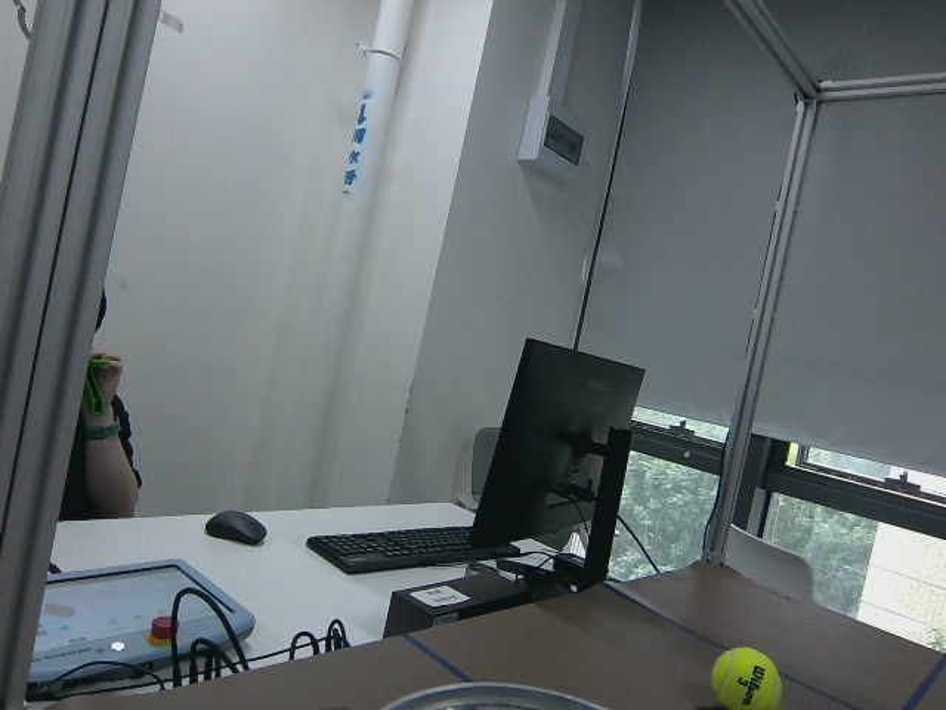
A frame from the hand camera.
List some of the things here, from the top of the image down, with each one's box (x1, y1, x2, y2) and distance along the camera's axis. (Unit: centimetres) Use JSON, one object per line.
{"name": "white electrical box", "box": [519, 96, 584, 180], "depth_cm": 262.1}
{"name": "black computer monitor", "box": [472, 339, 644, 583], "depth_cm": 114.2}
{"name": "black computer mouse", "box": [205, 510, 268, 546], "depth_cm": 119.0}
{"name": "white chair", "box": [724, 525, 813, 602], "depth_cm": 188.3}
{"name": "black keyboard", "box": [306, 527, 520, 574], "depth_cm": 130.6}
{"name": "yellow tennis ball", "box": [711, 646, 782, 710], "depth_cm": 70.0}

